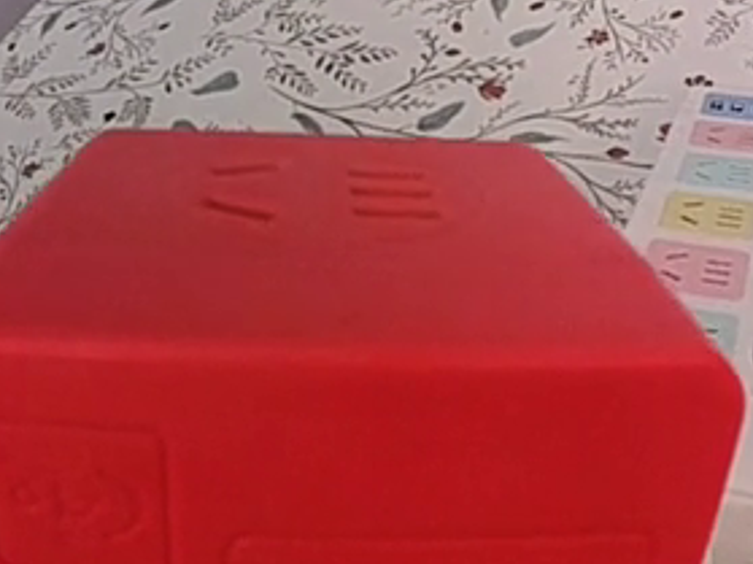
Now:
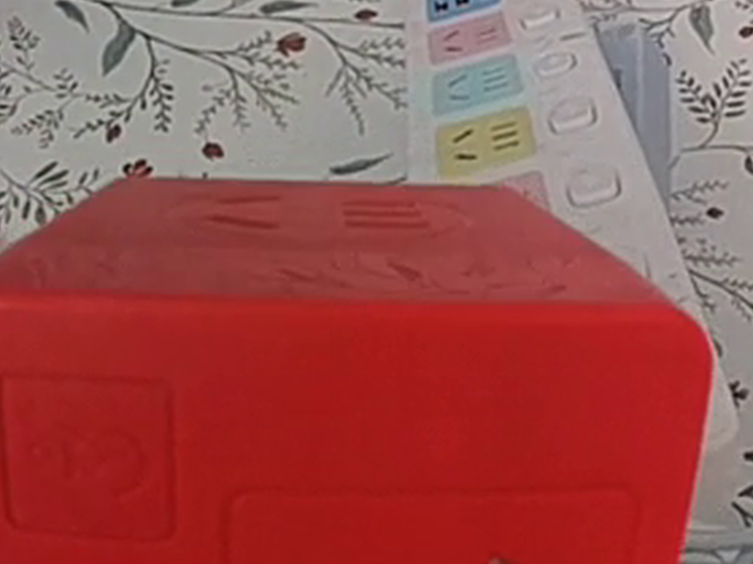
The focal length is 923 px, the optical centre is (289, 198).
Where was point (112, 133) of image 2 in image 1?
hidden
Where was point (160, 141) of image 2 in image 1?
hidden
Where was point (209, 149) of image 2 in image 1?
hidden
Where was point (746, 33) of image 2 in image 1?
out of view
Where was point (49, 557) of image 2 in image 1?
on the gripper
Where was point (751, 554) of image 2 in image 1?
out of view
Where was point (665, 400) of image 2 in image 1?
on the gripper
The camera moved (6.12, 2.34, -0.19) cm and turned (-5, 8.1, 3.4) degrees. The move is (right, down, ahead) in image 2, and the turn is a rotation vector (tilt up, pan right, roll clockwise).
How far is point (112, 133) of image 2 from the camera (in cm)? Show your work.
Match in image 1: hidden, so can't triangulate
Depth ≈ 46.0 cm
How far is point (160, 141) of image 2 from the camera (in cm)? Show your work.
Match in image 1: hidden, so can't triangulate
Depth ≈ 45.0 cm
